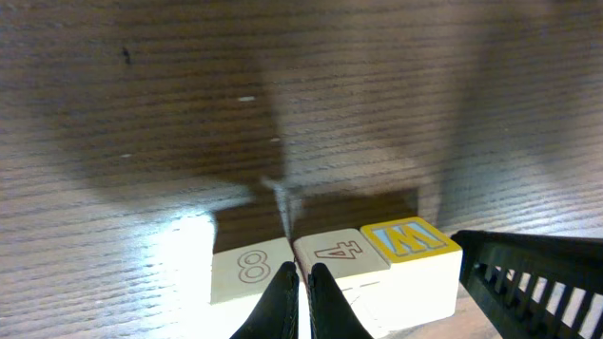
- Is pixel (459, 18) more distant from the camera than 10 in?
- nope
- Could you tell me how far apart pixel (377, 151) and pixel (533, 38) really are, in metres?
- Just about 0.082 m.
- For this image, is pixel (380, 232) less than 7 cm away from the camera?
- nope
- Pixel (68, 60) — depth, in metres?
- Estimated at 0.091 m.
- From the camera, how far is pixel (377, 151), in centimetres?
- It's about 12.5 cm away.
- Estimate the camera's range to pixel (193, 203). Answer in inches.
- Somewhere near 4.5 in.
